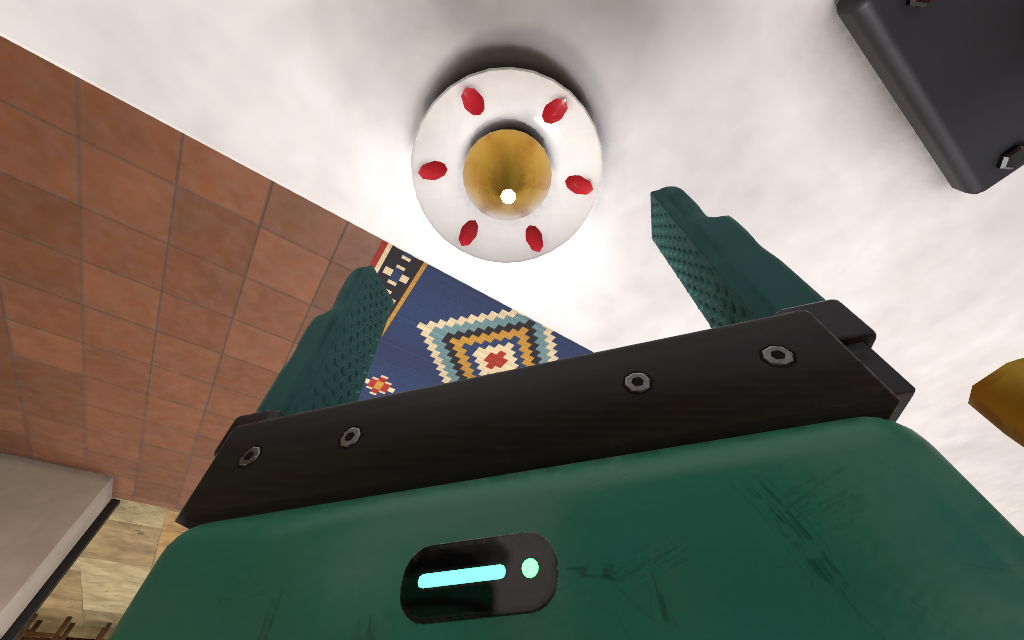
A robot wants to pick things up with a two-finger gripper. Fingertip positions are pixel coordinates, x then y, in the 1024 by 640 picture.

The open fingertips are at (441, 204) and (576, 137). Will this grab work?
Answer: No

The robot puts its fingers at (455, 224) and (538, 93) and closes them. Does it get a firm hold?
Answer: No

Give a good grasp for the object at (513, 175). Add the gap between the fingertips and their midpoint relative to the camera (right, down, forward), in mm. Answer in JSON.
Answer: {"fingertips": [[452, 161], [560, 187]], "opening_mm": 65, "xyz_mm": [-3, -86, 220]}

